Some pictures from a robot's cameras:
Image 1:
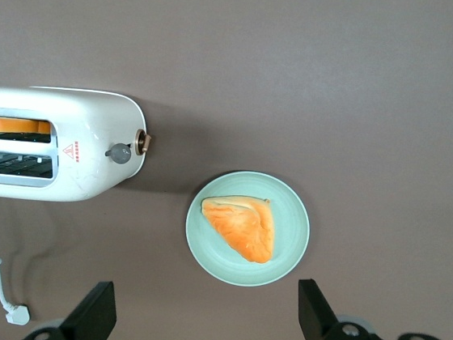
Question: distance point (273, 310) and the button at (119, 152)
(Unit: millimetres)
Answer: 394 mm

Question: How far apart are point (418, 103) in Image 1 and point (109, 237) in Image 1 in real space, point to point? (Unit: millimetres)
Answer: 551 mm

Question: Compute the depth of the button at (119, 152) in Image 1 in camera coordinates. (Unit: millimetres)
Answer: 363 mm

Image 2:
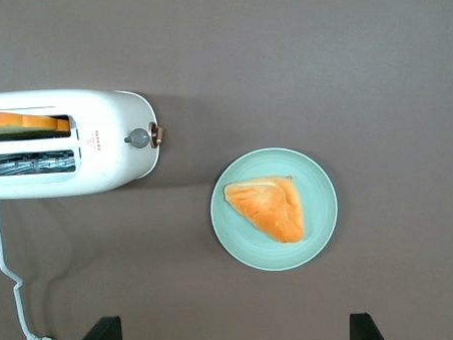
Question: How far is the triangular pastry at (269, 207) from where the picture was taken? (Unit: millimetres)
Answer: 578 mm

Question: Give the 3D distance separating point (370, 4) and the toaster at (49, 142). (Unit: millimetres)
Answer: 488 mm

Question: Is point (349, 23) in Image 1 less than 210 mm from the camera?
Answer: no

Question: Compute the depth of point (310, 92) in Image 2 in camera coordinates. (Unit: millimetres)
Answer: 595 mm

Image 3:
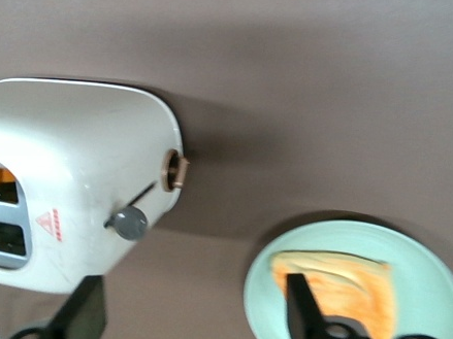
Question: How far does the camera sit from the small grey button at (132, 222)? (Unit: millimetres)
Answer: 267 mm

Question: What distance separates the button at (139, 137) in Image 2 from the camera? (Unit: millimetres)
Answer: 483 mm

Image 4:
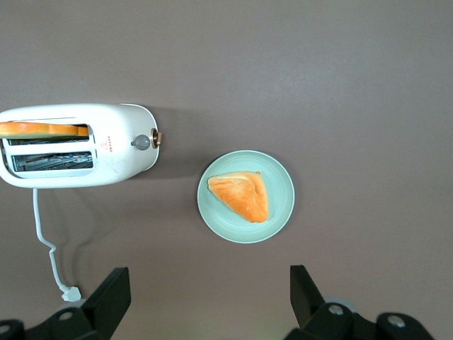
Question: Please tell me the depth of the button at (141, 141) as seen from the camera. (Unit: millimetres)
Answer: 422 mm

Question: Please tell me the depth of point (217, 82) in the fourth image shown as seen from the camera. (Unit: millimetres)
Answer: 542 mm

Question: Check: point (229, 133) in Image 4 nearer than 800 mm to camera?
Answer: yes

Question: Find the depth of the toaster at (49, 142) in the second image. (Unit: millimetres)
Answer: 484 mm

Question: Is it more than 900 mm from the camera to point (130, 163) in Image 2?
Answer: no

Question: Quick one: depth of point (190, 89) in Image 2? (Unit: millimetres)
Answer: 613 mm

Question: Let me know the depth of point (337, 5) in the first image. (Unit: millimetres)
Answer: 444 mm

